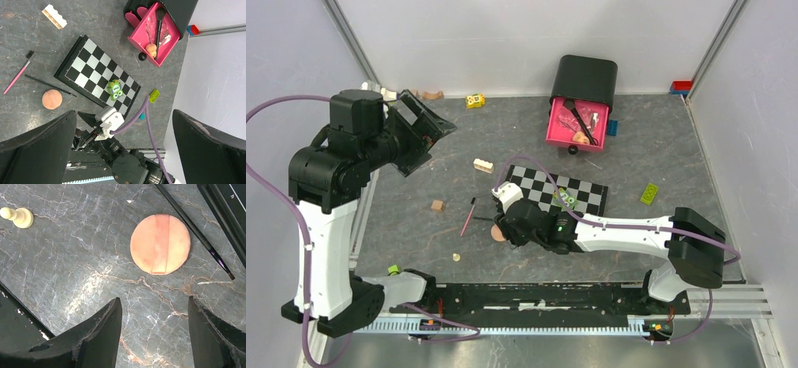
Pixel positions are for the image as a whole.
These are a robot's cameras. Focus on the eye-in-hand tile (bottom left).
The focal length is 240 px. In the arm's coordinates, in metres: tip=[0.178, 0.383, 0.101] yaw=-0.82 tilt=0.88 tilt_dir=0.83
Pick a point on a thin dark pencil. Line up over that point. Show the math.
Thin dark pencil: at (175, 206)
Spot straight below the gripper: (163, 292)
Error right in the image ~ 0.012 m
Error up in the image ~ 0.086 m
Image right, in the arm's axes = (cos(yaw), sin(yaw)) = (cos(-0.82), sin(-0.82)) = (0.682, -0.731)
Image up, in the arm's axes = (-sin(yaw), cos(yaw)) = (0.731, 0.682)
Move = error right * image right + error up * image up = 0.012 * (0.682, -0.731) + 0.086 * (0.731, 0.682) = (0.071, 0.050) m
Target = tip + move = (0.178, 0.383) + (0.071, 0.050) = (0.249, 0.433) m
Length of the move = sqrt(0.071**2 + 0.050**2) = 0.087 m
Lined up to begin with (within 0.02 m)? 0.087 >= 0.02, so no
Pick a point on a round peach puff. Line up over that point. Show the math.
Round peach puff: at (160, 244)
Spot straight below the gripper: (163, 292)
Error right in the image ~ -0.002 m
Error up in the image ~ 0.047 m
Image right, in the arm's axes = (cos(yaw), sin(yaw)) = (cos(-0.82), sin(-0.82)) = (0.682, -0.731)
Image up, in the arm's axes = (-sin(yaw), cos(yaw)) = (0.731, 0.682)
Move = error right * image right + error up * image up = -0.002 * (0.682, -0.731) + 0.047 * (0.731, 0.682) = (0.033, 0.034) m
Target = tip + move = (0.178, 0.383) + (0.033, 0.034) = (0.211, 0.417) m
Length of the move = sqrt(0.033**2 + 0.034**2) = 0.047 m
Lined up to begin with (within 0.02 m)? 0.047 >= 0.02, so no
